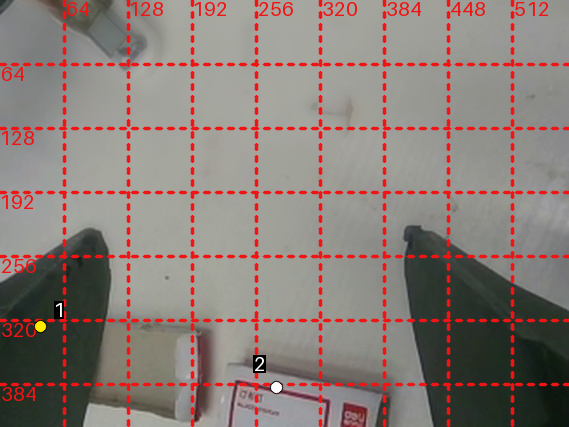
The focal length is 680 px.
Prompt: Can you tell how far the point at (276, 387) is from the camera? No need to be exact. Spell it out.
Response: twenty-seven centimetres

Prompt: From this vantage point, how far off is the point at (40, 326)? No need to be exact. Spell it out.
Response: ten centimetres

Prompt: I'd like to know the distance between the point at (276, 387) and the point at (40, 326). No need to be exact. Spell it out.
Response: eighteen centimetres

